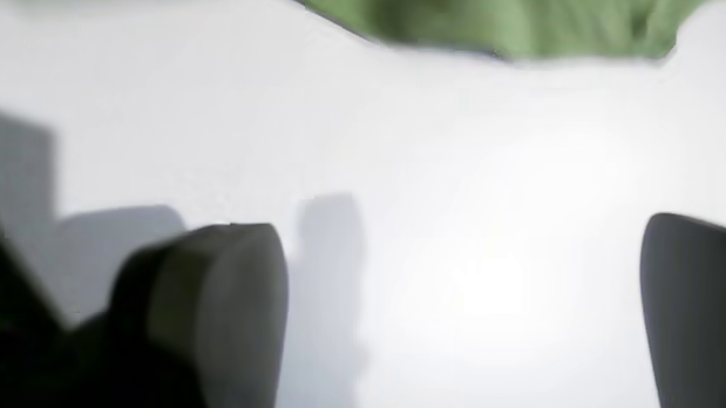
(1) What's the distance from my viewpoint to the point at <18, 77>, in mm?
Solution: 177 millimeters
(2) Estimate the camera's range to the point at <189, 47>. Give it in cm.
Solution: 20.1 centimeters
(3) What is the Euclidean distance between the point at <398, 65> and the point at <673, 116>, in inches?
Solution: 7.7 inches
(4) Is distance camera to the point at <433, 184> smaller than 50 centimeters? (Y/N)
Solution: Y
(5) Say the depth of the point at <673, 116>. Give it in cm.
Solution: 35.3 centimeters
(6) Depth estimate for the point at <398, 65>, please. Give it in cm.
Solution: 24.3 centimeters
